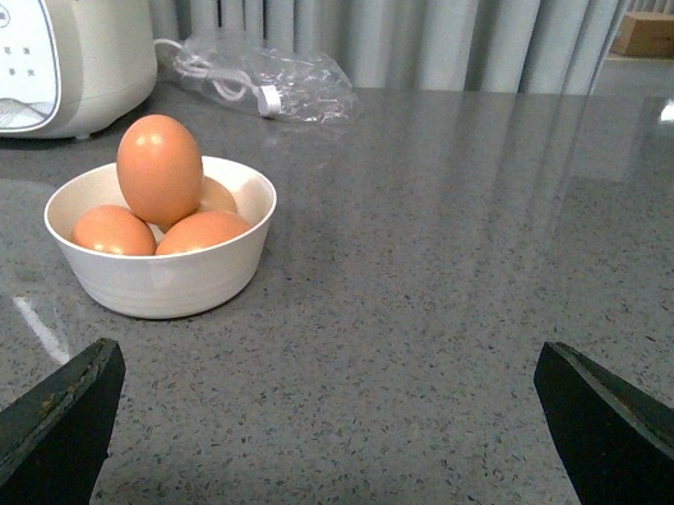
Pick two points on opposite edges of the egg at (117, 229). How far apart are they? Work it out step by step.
Physical size ≈ 3.9 cm
Endpoints: (77, 222), (154, 237)
Size in the image = √((154 − 77)² + (237 − 222)²) = 78 px
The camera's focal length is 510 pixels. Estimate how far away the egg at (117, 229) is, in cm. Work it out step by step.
Distance from the camera = focal length × physical size ÷ size in the image = 510 × 3.9 ÷ 78 = 25.5 cm
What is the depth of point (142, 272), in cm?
22.4
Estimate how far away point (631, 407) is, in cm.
7.8
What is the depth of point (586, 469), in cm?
8.6
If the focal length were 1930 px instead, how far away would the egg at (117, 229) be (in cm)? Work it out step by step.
Distance from the camera = focal length × physical size ÷ size in the image = 1930 × 3.9 ÷ 78 = 96.5 cm
